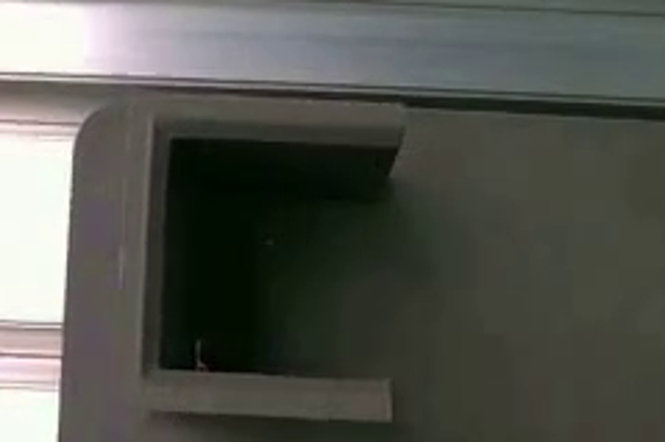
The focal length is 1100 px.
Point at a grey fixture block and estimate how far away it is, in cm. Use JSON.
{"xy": [246, 173], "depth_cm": 15.4}
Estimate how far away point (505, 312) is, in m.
0.170
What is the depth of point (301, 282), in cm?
17.0
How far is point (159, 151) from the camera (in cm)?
13.2
